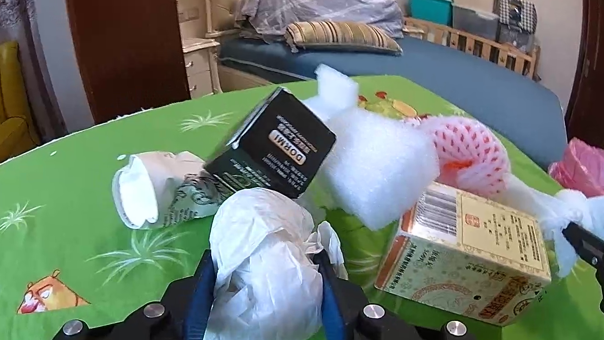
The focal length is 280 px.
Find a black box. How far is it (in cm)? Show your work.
Position in the image: (277, 150)
Edge pixels: (240, 125), (309, 183)
Apparent span = √((309 - 240)² + (183 - 125)²) = 90 px
Actual span ≈ 4.0 cm
Distance = focal length × actual span / apparent span = 280 × 4.0 / 90 = 12.4 cm
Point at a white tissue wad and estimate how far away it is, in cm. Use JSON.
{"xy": [269, 288], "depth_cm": 9.3}
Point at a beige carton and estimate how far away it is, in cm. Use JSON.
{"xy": [463, 253], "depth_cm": 10.6}
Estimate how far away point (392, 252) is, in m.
0.127
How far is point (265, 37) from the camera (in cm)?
138.9
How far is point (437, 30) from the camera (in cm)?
238.4
